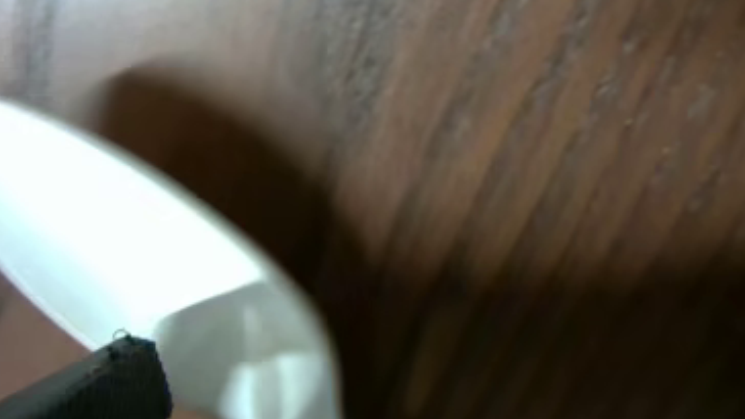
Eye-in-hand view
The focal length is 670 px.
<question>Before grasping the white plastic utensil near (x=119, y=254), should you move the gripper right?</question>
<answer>No</answer>
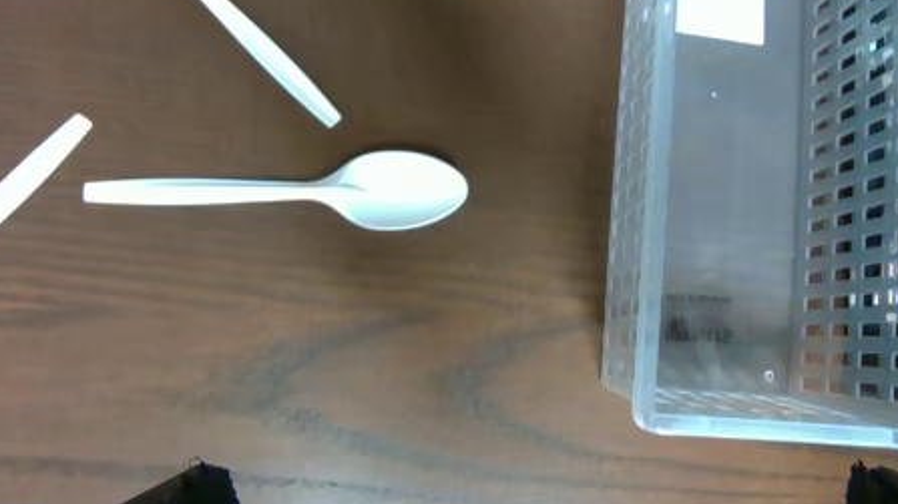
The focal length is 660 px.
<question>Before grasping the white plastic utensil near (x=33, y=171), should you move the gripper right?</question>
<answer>No</answer>
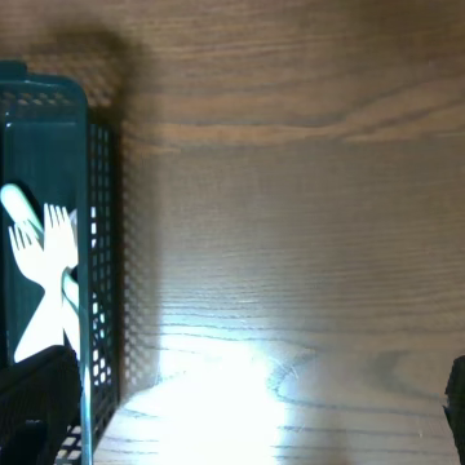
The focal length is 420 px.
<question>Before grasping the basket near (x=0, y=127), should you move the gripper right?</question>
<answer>No</answer>
